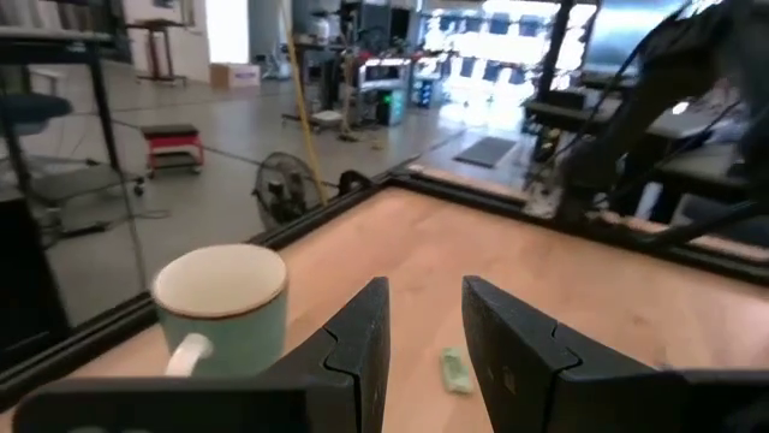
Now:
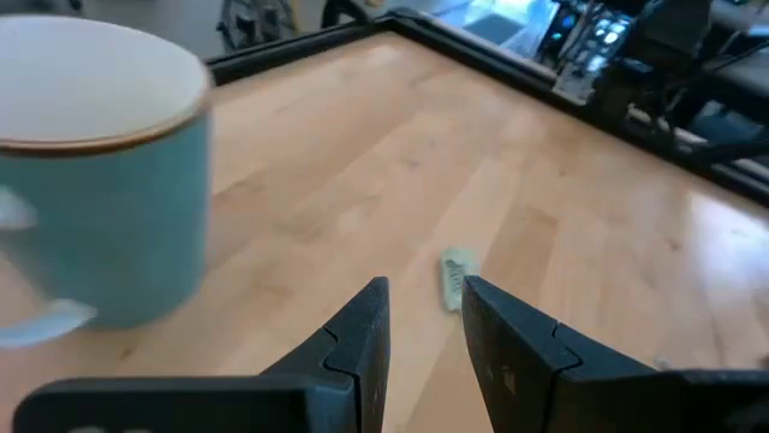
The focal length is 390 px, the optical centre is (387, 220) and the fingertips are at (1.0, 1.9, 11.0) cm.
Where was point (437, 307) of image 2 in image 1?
[440, 390]
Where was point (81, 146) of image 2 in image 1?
[225, 314]
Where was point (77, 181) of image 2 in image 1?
[223, 333]
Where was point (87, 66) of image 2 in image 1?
[224, 274]
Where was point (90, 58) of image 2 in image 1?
[224, 269]
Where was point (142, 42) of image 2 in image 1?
[247, 254]
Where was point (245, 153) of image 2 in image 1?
[298, 300]
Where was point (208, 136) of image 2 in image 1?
[286, 298]
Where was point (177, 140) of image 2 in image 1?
[273, 304]
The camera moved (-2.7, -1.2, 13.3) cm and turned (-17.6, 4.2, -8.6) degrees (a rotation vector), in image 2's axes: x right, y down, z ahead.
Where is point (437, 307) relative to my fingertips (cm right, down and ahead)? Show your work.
Match in image 1: (440, 390)
Lens distortion: small
Without the rotation = (440, 390) rotated by (17.6, -4.2, 8.6) degrees = (393, 264)
Parallax in x = 393 - 437 = -44 px
Pixels from centre = 393 - 387 = 6 px
Depth = (focal length * move right - pixels from centre * move ahead) / parallax = (390 * (-2.7) - 6 * 13.3) / (-44) = (-1053 - 79.8) / (-44) = -1132.8 / (-44) = 25.7 cm
Right of the camera = (x - centre x) * depth / focal length = (437 - 387) * 25.7 / 390 = 3.3 cm
Down from the camera = (y - centre y) * depth / focal length = (307 - 220) * 25.7 / 390 = 5.7 cm
Offset = (right, down, depth) - fingertips = (3.3, 5.7, 25.7) - (1.0, 1.9, 11.0) = (2.3, 3.8, 14.7) cm
Between the fingers? no
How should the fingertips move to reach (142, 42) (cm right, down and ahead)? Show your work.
Match in image 1: (247, 254)
Lens distortion: small
Without the rotation = (247, 254) rotated by (17.6, -4.2, 8.6) degrees = (215, 107)
Parallax in x = 215 - 142 = 73 px
Pixels from centre = 215 - 387 = -172 px
Depth = (focal length * move right - pixels from centre * move ahead) / parallax = (390 * (-2.7) - (-172) * 13.3) / 73 = (-1053 - (-2287.6)) / 73 = 1234.6 / 73 = 16.9 cm
Right of the camera ≈ -10.7 cm
Down from the camera ≈ -7.9 cm
Offset = (right, down, depth) - fingertips = (-10.7, -7.9, 16.9) - (1.0, 1.9, 11.0) = (-11.7, -9.8, 5.9) cm
Between the fingers? no
